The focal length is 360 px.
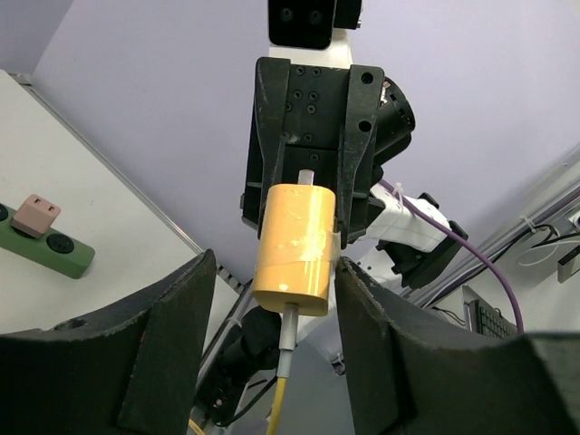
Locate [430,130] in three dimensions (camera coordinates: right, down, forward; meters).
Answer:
(0.296, -0.185, 0.734)

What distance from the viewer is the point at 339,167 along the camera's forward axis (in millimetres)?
189

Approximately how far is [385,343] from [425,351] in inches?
0.81

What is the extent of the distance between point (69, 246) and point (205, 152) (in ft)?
1.228

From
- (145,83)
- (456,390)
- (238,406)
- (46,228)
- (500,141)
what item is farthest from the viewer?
(145,83)

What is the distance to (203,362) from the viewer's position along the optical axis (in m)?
0.584

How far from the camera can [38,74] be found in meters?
0.815

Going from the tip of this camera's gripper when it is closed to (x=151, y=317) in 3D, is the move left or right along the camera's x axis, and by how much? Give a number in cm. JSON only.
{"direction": "left", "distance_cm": 2.6}

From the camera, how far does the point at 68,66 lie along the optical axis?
0.799 m

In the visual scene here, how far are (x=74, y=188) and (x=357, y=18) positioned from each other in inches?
24.28

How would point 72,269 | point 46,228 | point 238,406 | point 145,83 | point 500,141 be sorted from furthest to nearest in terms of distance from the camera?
point 145,83 > point 500,141 > point 238,406 > point 72,269 > point 46,228

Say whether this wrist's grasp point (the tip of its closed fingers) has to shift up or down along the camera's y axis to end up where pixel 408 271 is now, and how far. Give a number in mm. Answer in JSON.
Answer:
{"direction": "down", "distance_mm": 60}

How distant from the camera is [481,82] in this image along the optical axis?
695mm

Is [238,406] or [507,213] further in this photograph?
[507,213]

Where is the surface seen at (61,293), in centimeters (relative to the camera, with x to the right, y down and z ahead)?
(-31.4, 10.1, 48.5)

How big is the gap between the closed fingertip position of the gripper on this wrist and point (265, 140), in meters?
0.072

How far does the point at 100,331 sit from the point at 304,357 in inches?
31.54

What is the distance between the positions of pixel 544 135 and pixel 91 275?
2.864ft

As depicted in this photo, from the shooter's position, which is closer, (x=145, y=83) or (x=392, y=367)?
(x=392, y=367)

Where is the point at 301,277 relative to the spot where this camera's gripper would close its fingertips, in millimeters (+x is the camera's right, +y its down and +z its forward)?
(10, 2, -30)

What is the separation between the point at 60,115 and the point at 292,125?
0.831 m

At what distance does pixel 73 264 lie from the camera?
19.70 inches

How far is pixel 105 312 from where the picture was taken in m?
0.084

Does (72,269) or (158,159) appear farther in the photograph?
(158,159)

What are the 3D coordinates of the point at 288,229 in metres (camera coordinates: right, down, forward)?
(0.000, 0.004, 0.128)

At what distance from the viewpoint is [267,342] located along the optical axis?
20.78 inches

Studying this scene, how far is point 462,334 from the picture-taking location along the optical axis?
68 millimetres
